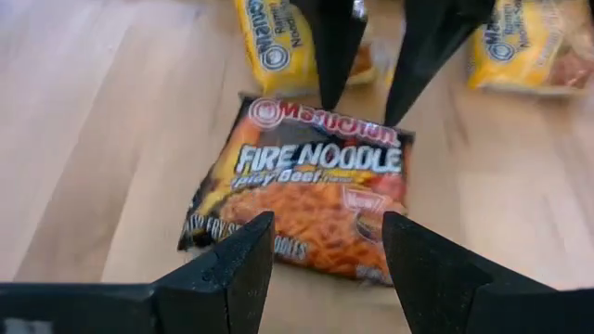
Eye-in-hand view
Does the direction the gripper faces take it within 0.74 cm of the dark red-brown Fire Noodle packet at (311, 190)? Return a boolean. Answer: False
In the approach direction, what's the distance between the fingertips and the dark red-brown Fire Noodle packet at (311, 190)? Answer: 6.9 cm.
